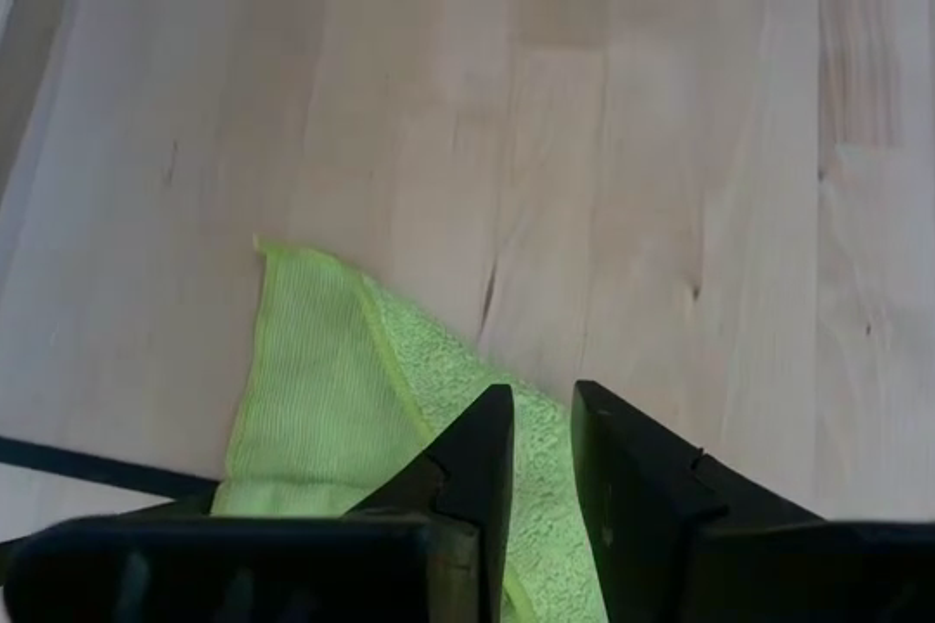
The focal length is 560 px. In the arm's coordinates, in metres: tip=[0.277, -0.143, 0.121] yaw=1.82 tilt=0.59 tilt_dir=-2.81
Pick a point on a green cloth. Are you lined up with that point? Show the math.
Green cloth: pixel (364, 379)
Going straight down, the gripper lands at: (525, 433)
Error right in the picture ~ -0.068 m
Error up in the picture ~ 0.025 m
Picture right, in the arm's axes = (cos(yaw), sin(yaw)) = (cos(1.82), sin(1.82)) = (-0.247, 0.969)
Picture up, in the arm's axes = (-sin(yaw), cos(yaw)) = (-0.969, -0.247)
Move = error right * picture right + error up * picture up = -0.068 * (-0.247, 0.969) + 0.025 * (-0.969, -0.247) = (-0.007, -0.072) m
Goal = tip + move = (0.277, -0.143) + (-0.007, -0.072) = (0.270, -0.215) m
Distance to move = sqrt((-0.007)**2 + (-0.072)**2) = 0.072 m
Lined up (within 0.02 m)? 0.072 >= 0.02, so no
